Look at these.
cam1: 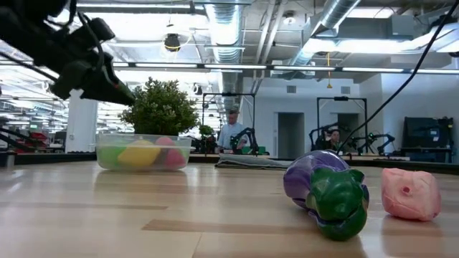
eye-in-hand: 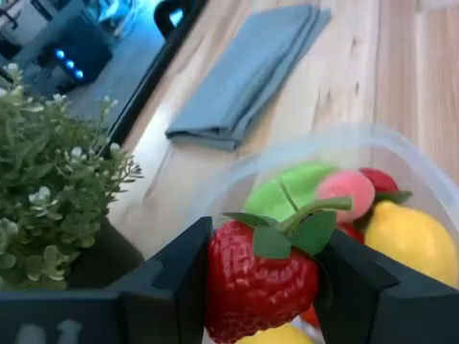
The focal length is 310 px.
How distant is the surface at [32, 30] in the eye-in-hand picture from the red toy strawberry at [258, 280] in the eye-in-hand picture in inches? 143.2
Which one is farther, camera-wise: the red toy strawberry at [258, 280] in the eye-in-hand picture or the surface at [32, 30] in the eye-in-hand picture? surface at [32, 30] in the eye-in-hand picture
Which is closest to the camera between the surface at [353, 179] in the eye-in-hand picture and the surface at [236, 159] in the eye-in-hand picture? surface at [353, 179] in the eye-in-hand picture
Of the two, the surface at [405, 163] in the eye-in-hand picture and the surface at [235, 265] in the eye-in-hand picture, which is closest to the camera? surface at [235, 265] in the eye-in-hand picture
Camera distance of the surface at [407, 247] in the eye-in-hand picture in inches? 6.3
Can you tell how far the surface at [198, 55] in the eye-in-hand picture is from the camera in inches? 19.9
